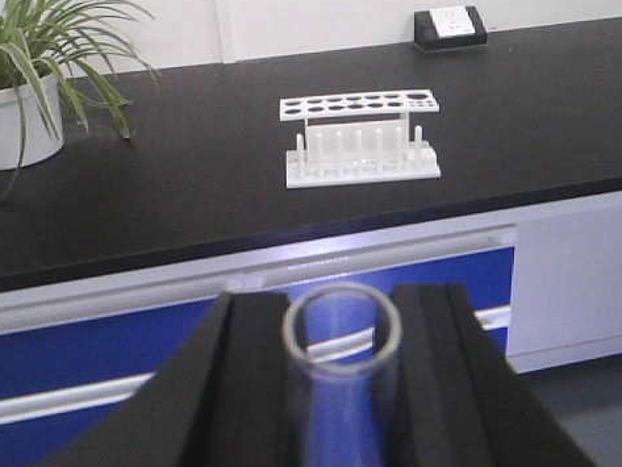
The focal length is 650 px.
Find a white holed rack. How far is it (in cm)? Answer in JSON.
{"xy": [372, 147], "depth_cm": 92.6}
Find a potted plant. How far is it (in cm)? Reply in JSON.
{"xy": [16, 42], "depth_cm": 87.6}
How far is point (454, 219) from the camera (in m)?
0.870
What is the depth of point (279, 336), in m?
0.104
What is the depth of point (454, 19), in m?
1.451
